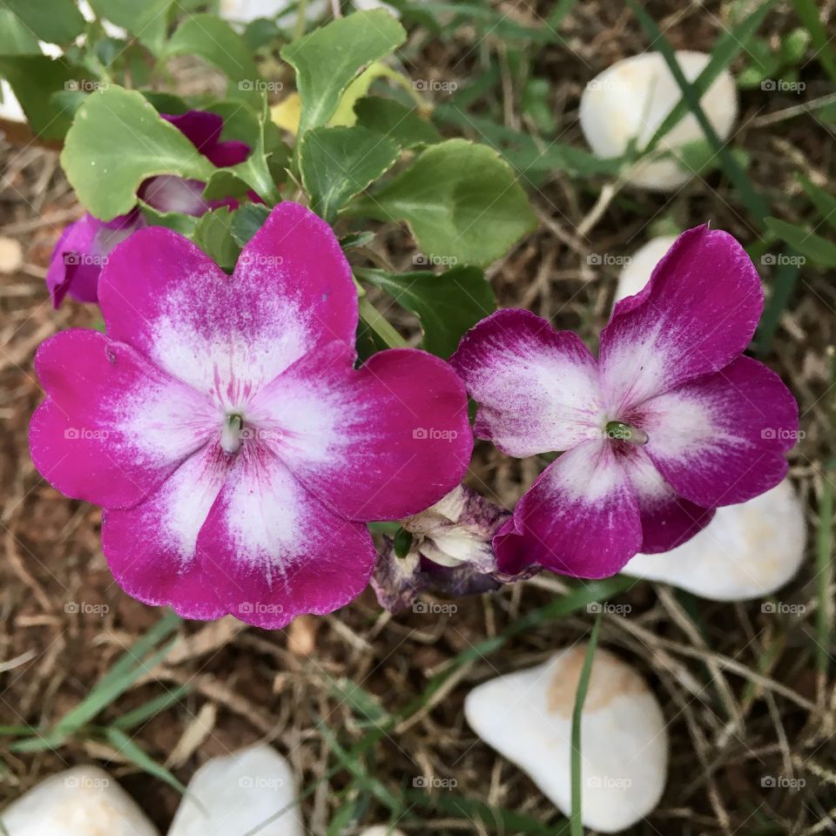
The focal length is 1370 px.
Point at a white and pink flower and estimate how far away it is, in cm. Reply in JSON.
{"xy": [243, 426], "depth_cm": 15.3}
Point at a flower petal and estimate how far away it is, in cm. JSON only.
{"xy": [232, 309], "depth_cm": 15.1}
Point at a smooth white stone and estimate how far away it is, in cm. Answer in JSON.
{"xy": [603, 733], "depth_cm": 20.4}
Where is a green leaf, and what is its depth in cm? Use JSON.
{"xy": [455, 204], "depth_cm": 17.1}
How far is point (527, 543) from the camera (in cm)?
15.2
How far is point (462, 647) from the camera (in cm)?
22.2
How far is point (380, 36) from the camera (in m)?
0.165
